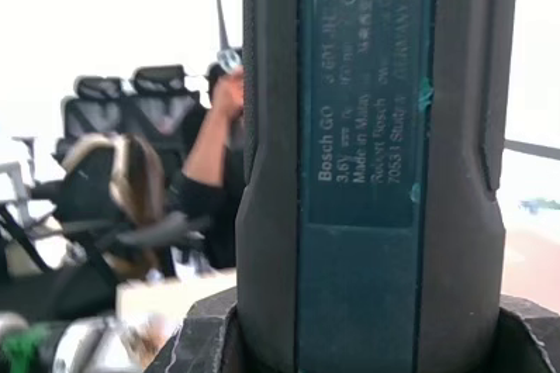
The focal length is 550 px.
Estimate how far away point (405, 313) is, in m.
0.067
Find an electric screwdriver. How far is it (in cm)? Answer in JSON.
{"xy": [380, 6], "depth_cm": 6.1}
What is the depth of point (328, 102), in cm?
6.3
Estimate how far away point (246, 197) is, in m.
0.072
